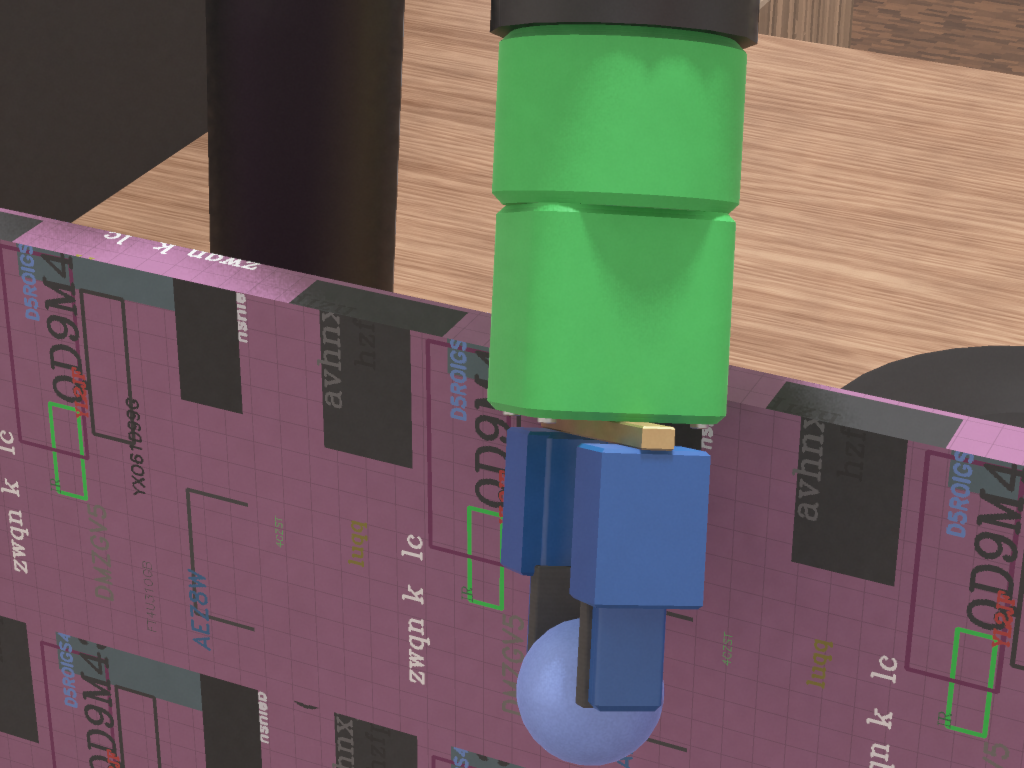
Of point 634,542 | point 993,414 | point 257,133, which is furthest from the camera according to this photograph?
point 993,414

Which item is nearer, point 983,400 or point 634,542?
point 634,542

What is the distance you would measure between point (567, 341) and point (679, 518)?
2.11 inches

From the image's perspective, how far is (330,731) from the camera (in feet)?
2.65

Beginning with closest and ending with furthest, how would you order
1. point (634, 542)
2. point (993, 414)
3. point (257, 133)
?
point (634, 542) → point (257, 133) → point (993, 414)

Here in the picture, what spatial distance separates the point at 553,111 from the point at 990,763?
230mm

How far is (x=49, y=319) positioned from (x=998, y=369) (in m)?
0.73

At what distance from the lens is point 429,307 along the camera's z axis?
735 mm

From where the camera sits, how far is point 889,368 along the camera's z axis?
1.37 metres

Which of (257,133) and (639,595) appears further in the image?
(257,133)

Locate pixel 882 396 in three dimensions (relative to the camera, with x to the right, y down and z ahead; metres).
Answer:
(0.204, 0.007, 1.350)

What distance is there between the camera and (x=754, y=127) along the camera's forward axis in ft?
5.66

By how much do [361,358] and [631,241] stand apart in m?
0.13

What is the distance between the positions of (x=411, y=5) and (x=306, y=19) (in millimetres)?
1119

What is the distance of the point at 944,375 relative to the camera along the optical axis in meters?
1.37

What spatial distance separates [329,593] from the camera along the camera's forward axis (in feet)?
2.56

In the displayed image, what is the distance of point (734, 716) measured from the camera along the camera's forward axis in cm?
73.3

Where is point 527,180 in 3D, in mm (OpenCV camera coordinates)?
(4, -53, 635)

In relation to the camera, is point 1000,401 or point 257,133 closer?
point 257,133

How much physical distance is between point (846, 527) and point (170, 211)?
3.197ft

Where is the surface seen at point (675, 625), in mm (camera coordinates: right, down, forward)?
(49, 72, 728)

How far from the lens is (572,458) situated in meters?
0.68

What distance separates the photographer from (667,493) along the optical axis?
61.9 cm
